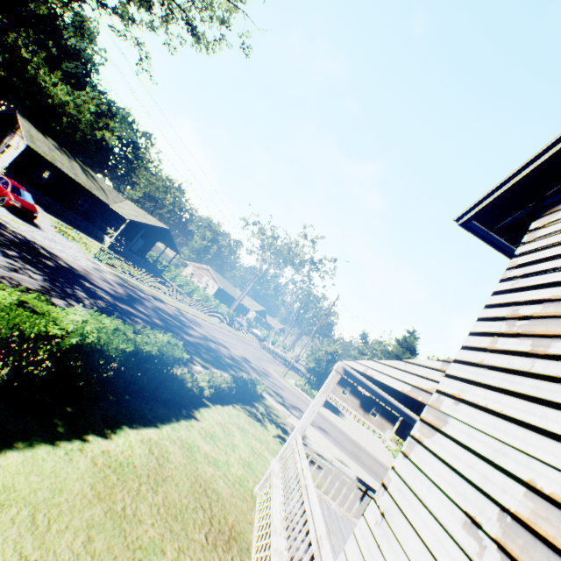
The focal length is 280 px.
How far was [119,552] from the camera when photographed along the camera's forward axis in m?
4.22

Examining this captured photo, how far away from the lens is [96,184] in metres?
36.4

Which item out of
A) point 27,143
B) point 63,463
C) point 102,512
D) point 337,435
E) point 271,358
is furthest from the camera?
point 271,358

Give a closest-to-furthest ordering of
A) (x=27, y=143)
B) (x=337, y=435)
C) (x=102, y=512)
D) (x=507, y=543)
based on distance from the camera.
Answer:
1. (x=507, y=543)
2. (x=102, y=512)
3. (x=337, y=435)
4. (x=27, y=143)

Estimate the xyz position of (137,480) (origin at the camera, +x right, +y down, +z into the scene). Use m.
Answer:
(-2.88, 4.03, 5.64)

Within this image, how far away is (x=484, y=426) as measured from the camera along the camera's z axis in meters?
2.85

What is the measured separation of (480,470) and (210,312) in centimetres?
3925

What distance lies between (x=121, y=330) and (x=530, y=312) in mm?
8500

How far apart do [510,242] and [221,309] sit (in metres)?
43.3

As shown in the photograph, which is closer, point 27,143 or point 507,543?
point 507,543

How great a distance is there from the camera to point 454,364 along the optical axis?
3.86 metres

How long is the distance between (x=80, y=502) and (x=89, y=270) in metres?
17.4

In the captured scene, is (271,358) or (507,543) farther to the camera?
(271,358)

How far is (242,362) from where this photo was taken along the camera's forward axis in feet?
80.9

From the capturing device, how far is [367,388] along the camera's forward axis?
337 inches

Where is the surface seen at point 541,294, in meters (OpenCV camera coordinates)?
(3.05, 0.16, 3.28)

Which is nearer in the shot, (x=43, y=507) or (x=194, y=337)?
(x=43, y=507)

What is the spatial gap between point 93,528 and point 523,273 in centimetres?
728

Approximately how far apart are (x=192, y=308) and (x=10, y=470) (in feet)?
102

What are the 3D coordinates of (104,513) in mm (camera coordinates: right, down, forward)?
(-2891, 3828, 4613)

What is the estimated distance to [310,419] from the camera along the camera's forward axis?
27.1 feet

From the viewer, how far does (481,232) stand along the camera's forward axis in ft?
17.6

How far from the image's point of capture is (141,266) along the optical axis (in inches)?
1574
